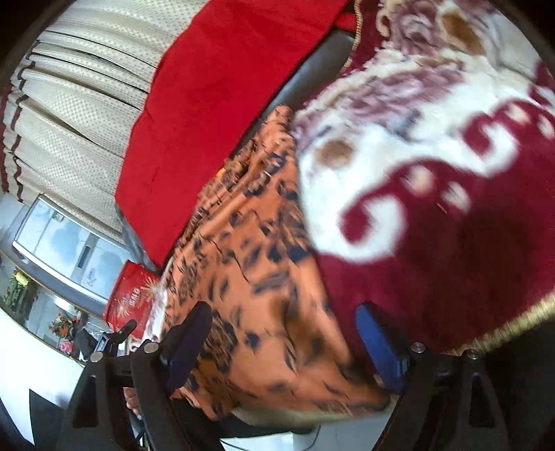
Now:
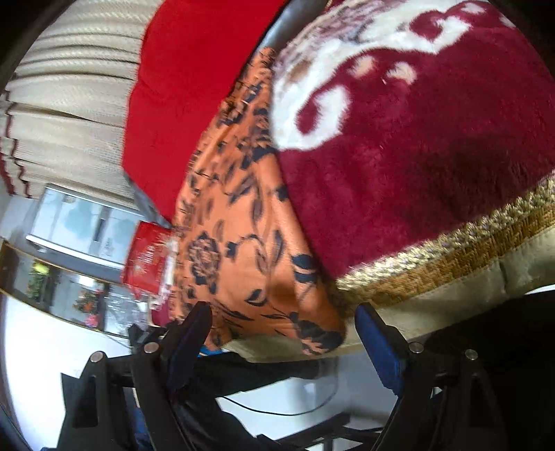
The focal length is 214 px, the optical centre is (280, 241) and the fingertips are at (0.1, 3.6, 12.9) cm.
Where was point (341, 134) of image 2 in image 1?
[394, 256]
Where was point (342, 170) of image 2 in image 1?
[394, 295]
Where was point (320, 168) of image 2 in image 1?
[370, 287]
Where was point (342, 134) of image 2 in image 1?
[395, 256]
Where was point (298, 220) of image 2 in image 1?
[343, 334]
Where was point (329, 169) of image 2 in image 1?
[379, 290]
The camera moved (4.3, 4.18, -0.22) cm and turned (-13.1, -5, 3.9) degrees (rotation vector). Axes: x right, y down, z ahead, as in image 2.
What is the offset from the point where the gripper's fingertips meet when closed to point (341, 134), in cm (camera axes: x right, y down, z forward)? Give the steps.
Same point in image 1: (394, 256)
Lens distortion: too large to triangulate
Depth ≈ 11.2 cm
Right of the camera ≈ 3.6 cm
Down from the camera ≈ -6.4 cm
Offset = (right, down, depth) − fingertips = (3.6, -6.4, 11.2) − (0.1, 3.6, 12.9) = (3.5, -10.0, -1.7) cm
If I closed now, would that point be between the fingertips? no
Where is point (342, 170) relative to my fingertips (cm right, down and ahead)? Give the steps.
Same point in image 1: (394, 295)
Lens distortion: too large to triangulate
Depth ≈ 11.4 cm
Right of the camera ≈ 3.5 cm
Down from the camera ≈ -4.1 cm
Offset = (right, down, depth) − fingertips = (3.5, -4.1, 11.4) − (0.1, 3.6, 12.9) = (3.4, -7.7, -1.5) cm
If I closed now, would that point be between the fingertips? no
